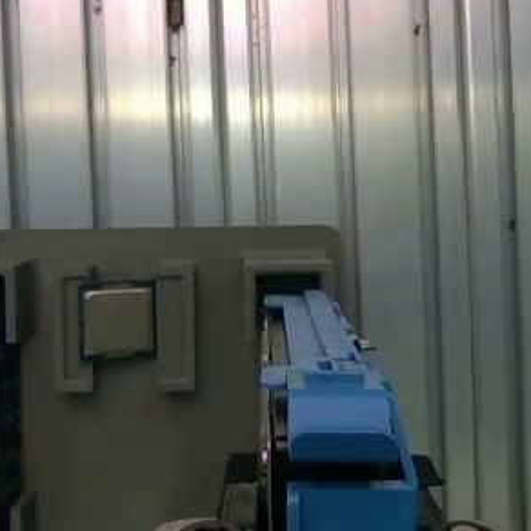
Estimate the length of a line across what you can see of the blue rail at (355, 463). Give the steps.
Physical size ~ 2.0 cm
Opposite edges: (291, 470), (409, 458)
Apparent size = sqrt((409 - 291)**2 + (470 - 458)**2) = 119 px
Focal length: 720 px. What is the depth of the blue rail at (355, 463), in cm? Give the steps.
Depth = focal length * physical size / apparent size = 720 * 2.0 / 119 = 12.1 cm
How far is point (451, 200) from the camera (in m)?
0.358
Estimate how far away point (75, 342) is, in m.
0.336
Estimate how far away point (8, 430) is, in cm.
33.1
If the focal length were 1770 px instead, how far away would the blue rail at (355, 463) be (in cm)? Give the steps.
Depth = focal length * physical size / apparent size = 1770 * 2.0 / 119 = 29.7 cm
